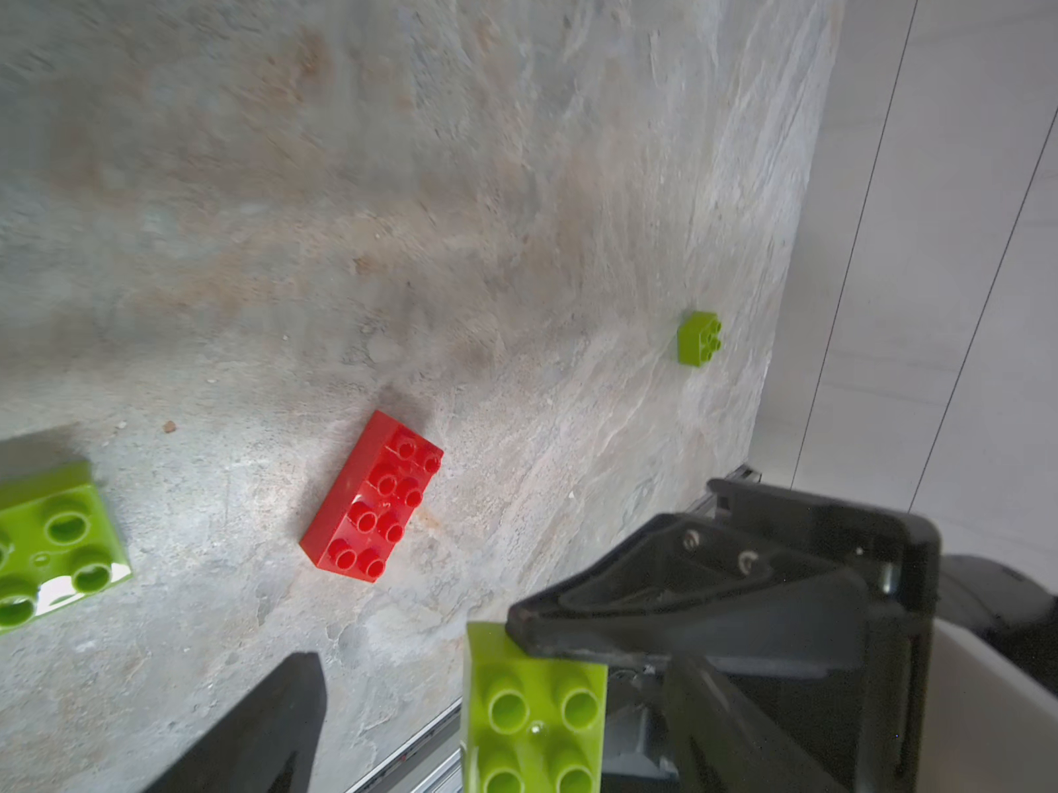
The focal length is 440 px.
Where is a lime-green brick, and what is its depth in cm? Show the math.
Position in the image: (533, 713)
Edge pixels: (463, 706), (604, 714)
Size in the image = sqrt((604 - 463)**2 + (714 - 706)**2) = 141 px
Physical size ~ 3.3 cm
Distance = focal length * physical size / size in the image = 440 * 3.3 / 141 = 10.3 cm
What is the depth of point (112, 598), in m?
0.146
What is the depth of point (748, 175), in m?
0.374
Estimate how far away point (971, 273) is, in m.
0.447
